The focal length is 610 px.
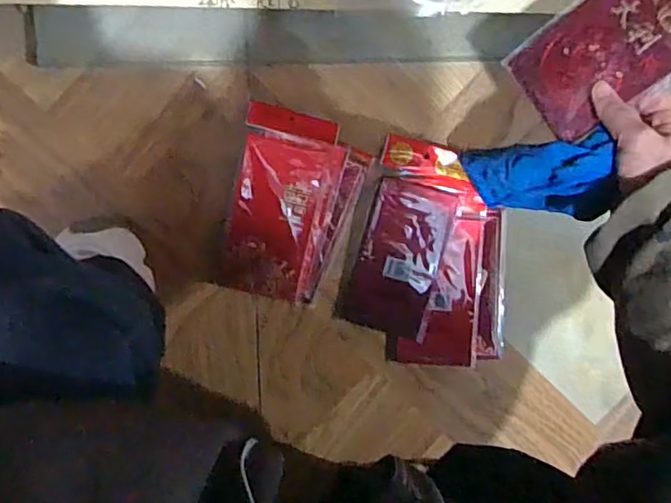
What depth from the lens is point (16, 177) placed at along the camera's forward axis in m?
0.646

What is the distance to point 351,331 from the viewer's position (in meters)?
0.682

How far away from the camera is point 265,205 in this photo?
653 mm

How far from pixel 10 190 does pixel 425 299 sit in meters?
0.456

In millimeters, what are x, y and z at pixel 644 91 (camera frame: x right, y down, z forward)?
(240, -124, 465)

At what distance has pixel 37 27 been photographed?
0.632 meters

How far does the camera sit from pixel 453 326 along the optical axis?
2.185 feet

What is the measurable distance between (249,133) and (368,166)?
0.131 metres

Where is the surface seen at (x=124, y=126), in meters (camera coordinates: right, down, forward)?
(-0.223, -0.132, 0.651)

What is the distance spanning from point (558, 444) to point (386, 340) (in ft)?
0.789

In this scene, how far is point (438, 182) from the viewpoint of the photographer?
65.1 centimetres

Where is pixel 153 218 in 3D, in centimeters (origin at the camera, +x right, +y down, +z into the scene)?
(-19.7, -3.6, 66.4)

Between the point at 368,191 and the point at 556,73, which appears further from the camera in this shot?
the point at 368,191

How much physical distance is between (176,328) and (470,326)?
0.324 meters

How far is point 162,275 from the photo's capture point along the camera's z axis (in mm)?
666

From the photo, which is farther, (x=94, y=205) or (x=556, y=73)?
(x=94, y=205)

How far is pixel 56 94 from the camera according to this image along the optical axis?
64.2 centimetres

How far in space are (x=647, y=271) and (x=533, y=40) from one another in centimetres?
22.1

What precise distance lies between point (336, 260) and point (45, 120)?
33.8cm

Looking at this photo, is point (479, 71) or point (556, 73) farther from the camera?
point (479, 71)

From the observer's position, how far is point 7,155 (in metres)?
0.645
